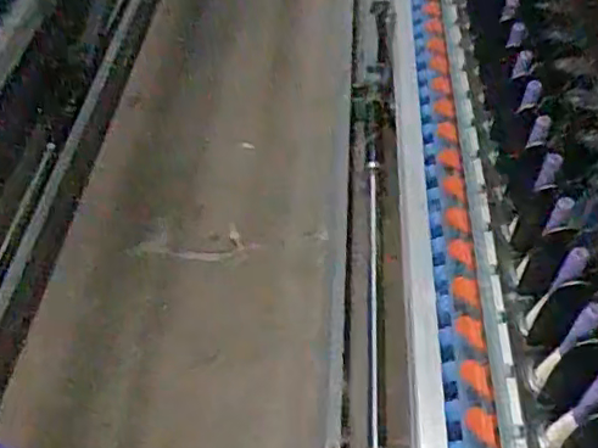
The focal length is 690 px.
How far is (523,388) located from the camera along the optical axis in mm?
744

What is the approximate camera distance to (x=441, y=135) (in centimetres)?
123.1

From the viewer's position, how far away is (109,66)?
5.564 ft

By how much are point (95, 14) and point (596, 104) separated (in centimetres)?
128.6

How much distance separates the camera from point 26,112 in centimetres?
171.8

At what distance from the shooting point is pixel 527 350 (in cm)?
77.9

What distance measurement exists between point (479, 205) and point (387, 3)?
3.718ft

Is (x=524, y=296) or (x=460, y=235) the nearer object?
(x=524, y=296)

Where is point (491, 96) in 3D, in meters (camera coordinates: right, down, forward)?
(0.280, -0.185, 1.010)

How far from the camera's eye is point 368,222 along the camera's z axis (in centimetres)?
188.8

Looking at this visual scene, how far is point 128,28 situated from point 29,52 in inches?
10.80

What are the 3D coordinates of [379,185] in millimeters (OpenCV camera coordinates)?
(216, -103, 1856)

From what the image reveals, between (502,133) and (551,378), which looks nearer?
(551,378)

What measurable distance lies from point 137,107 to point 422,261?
0.86 metres

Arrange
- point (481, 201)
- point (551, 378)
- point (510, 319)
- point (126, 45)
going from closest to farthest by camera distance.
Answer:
point (551, 378), point (510, 319), point (481, 201), point (126, 45)

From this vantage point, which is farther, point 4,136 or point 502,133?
point 4,136

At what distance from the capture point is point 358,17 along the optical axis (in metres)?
2.07

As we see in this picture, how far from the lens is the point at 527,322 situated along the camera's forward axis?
0.79 metres

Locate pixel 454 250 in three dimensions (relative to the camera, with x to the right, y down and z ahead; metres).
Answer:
(0.246, 0.041, 1.095)

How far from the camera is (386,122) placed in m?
2.27

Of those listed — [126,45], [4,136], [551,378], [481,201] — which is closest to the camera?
[551,378]

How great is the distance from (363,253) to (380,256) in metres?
0.06

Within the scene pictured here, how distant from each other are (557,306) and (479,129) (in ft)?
1.22
